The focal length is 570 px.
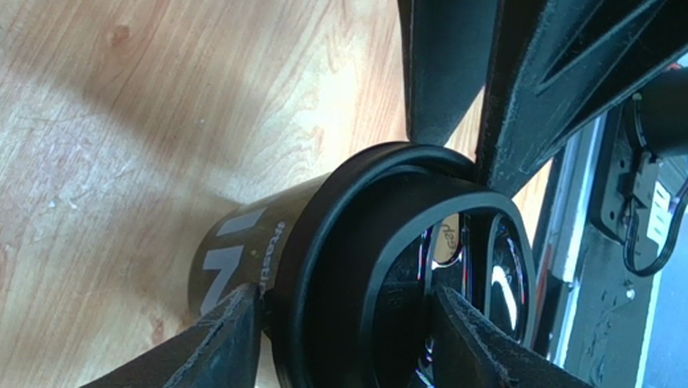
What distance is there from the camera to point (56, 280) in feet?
0.616

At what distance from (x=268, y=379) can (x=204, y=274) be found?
64 millimetres

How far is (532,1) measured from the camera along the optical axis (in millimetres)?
125

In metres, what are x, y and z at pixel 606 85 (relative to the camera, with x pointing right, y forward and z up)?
(0.071, 0.155, 0.029)

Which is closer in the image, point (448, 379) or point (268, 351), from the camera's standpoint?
point (448, 379)

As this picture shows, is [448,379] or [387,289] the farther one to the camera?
[387,289]

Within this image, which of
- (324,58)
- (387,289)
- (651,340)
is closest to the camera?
(387,289)

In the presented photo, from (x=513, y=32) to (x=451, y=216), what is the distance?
46 millimetres

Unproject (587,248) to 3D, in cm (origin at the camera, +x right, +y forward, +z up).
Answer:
(16.9, 39.3, -3.8)

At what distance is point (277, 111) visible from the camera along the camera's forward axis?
24.6 cm

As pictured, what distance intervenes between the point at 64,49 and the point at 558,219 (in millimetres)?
309

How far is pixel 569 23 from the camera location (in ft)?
0.442

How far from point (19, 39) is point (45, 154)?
0.037m

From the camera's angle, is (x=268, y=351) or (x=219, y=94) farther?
(x=219, y=94)

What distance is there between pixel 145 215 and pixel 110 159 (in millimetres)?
23

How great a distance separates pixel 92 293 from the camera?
194 mm

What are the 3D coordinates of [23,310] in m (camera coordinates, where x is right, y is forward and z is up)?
(-0.103, 0.181, -0.038)

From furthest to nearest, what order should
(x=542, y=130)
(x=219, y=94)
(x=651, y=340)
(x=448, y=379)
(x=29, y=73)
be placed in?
(x=651, y=340) → (x=219, y=94) → (x=29, y=73) → (x=542, y=130) → (x=448, y=379)

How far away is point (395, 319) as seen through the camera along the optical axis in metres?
0.135

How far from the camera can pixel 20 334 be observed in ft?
0.590

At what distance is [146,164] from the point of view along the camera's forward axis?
20.9 centimetres

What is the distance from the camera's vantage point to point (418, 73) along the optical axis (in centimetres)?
17.2
